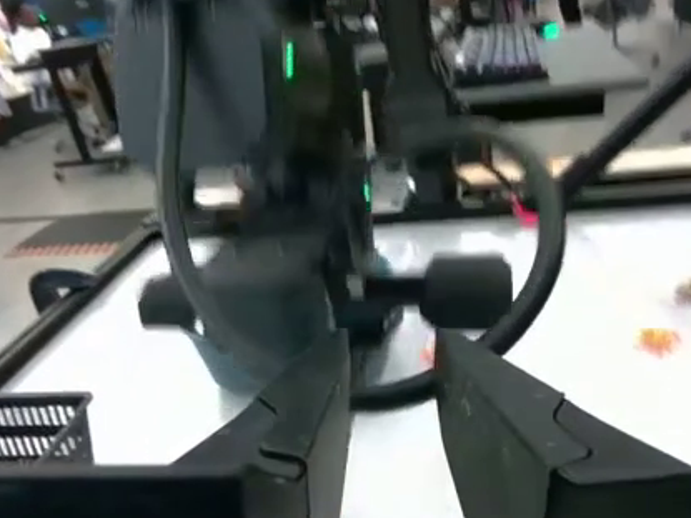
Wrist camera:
3D distance between the spot at pixel (505, 217) and the spot at pixel (55, 172) - 183.9 inches
3D dist the spot at pixel (97, 154) to the spot at pixel (173, 387) - 171.3 inches
spatial distance the spot at pixel (19, 182) to the spot at pixel (157, 468) - 201.2 inches
